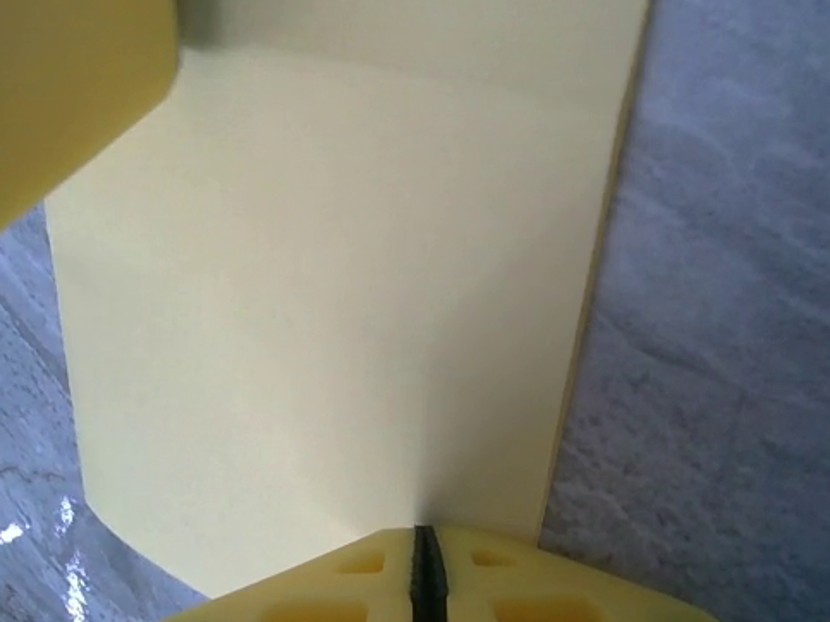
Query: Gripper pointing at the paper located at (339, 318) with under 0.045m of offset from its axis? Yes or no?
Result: yes
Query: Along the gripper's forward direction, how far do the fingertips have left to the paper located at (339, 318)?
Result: Still 10mm.
